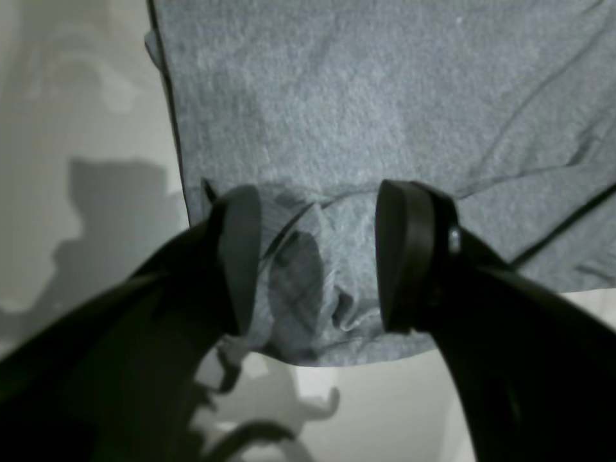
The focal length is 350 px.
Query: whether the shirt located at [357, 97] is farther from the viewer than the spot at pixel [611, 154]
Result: no
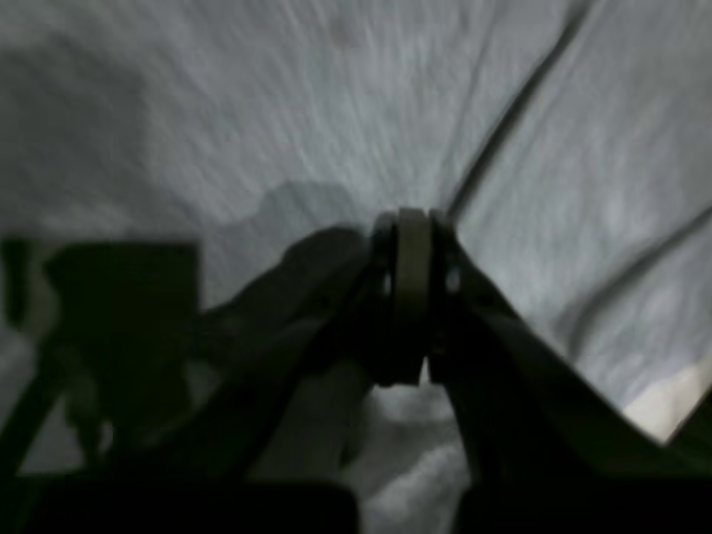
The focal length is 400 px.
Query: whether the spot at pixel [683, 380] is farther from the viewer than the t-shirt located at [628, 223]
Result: yes
